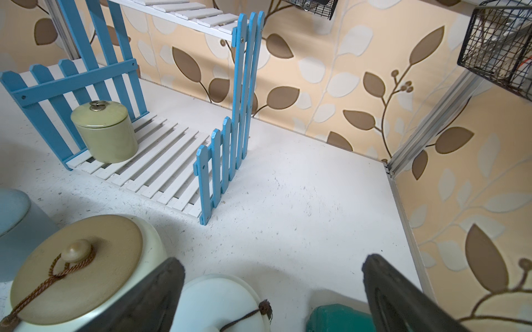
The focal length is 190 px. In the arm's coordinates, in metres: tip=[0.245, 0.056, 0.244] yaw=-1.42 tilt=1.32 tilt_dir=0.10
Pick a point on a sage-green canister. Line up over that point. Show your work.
Sage-green canister: at (100, 119)
Where the gripper would land: (245, 324)
Gap right in the image: about -0.281 m
Gap up in the image: about 0.249 m
Image right, in the arm's axes = (cos(yaw), sin(yaw)) = (cos(-1.42), sin(-1.42)) = (0.150, -0.989)
Image up, in the arm's axes = (-sin(yaw), cos(yaw)) = (0.989, 0.150)
Move = gap right * image right + gap up * image up = -0.281 * (0.150, -0.989) + 0.249 * (0.989, 0.150) = (0.204, 0.315) m
Target = tip + move = (0.245, 0.056) + (0.204, 0.315) = (0.449, 0.371) m
Distance to move = sqrt(0.204^2 + 0.315^2) = 0.375 m
Already lined up (within 0.02 m)? 0.375 >= 0.02, so no
